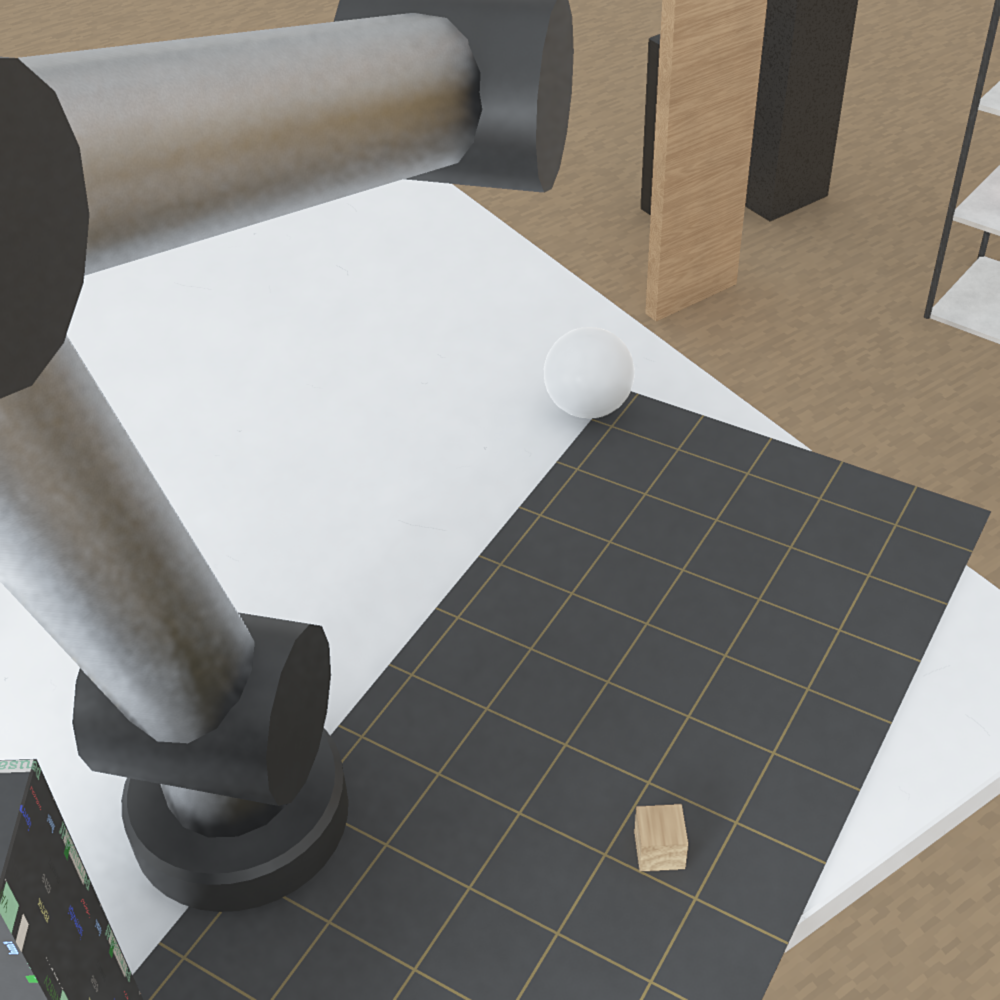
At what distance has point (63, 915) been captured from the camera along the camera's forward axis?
17.71 inches

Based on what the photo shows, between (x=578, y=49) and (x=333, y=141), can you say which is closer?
(x=333, y=141)

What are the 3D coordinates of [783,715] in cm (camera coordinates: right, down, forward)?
(16.8, 12.8, 80.6)

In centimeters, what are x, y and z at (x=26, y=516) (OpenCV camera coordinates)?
(-16.0, 0.6, 45.9)

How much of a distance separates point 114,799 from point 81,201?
467 mm

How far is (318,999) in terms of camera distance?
2.249ft

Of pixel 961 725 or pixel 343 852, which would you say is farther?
pixel 961 725

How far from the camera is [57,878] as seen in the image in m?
0.445

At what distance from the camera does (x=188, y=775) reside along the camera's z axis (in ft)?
2.156

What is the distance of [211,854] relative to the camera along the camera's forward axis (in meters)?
0.708

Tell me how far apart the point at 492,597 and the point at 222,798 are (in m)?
0.251

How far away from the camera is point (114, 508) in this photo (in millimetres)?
488

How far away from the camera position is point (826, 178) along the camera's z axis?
9.519 ft

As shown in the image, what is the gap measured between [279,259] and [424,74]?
632 millimetres

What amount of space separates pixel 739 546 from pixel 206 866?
407 mm

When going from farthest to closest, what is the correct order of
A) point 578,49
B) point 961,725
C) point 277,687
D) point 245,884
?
point 578,49 > point 961,725 > point 245,884 > point 277,687

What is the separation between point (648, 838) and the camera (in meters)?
0.720
